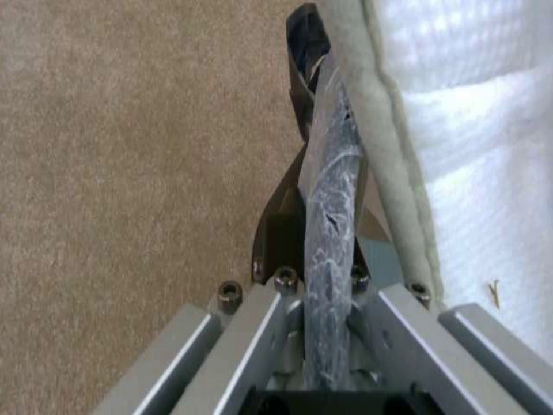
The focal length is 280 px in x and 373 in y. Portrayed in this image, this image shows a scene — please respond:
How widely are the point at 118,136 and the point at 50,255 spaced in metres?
0.152

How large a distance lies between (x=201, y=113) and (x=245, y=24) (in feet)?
0.566

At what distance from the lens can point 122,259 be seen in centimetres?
38.2

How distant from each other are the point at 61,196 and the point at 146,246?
0.127 m

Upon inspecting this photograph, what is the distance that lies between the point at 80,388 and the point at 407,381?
0.401 meters

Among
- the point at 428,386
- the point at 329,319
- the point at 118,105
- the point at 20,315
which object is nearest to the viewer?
the point at 428,386

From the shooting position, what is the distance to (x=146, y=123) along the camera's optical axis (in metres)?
0.441

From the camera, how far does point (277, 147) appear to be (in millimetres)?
474

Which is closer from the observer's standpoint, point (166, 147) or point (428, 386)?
point (428, 386)

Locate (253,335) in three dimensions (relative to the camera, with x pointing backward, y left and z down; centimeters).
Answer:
(-7.6, 0.6, 2.5)

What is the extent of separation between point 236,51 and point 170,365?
20.08 inches

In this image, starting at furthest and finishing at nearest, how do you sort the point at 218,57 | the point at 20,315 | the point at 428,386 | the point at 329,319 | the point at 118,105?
the point at 218,57 → the point at 118,105 → the point at 20,315 → the point at 329,319 → the point at 428,386

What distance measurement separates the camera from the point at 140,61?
1.539ft

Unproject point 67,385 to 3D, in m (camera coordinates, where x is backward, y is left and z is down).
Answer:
(-0.339, 0.254, 0.161)

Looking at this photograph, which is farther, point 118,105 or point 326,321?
point 118,105

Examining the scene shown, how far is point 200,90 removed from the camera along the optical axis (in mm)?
476

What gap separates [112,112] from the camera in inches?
17.12

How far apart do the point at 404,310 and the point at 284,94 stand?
0.459 metres

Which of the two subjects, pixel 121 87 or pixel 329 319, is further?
pixel 121 87

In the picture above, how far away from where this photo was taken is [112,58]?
46.1cm

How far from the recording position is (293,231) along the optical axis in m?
0.120

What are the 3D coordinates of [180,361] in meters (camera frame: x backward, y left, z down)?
(-0.071, 0.024, 0.029)

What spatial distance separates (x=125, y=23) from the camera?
19.11 inches
